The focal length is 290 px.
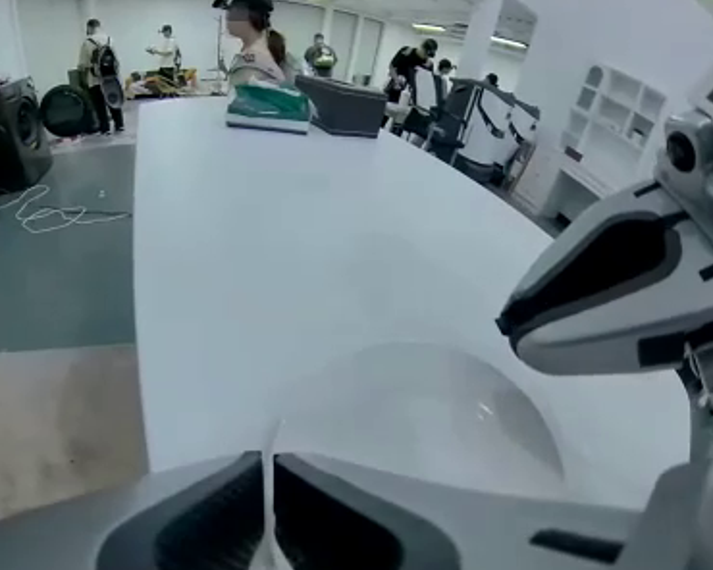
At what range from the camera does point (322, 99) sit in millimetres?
560

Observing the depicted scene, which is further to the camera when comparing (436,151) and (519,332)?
(436,151)

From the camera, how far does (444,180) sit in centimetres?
52.9

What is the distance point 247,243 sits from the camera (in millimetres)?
232

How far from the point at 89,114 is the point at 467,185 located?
2791 mm

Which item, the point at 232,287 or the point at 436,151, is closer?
the point at 232,287

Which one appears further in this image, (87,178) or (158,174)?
(87,178)

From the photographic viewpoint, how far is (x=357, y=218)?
31.7 centimetres

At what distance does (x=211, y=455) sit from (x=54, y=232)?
184.8 centimetres

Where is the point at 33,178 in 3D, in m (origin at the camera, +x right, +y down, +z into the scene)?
(-2.342, -0.938, 1.274)

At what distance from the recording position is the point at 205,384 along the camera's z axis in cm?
13.1

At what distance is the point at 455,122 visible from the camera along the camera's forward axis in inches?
112.29

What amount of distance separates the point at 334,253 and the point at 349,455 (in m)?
0.167

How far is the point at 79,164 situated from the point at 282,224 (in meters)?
2.817

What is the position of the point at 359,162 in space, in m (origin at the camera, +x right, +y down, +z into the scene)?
(0.011, -0.199, 0.471)

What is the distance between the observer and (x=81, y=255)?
0.985 metres

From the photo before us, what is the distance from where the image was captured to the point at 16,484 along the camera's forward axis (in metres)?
0.308

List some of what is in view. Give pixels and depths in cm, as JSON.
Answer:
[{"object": "laptop", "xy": [349, 108], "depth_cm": 55.0}, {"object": "plate", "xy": [424, 403], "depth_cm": 16.9}]
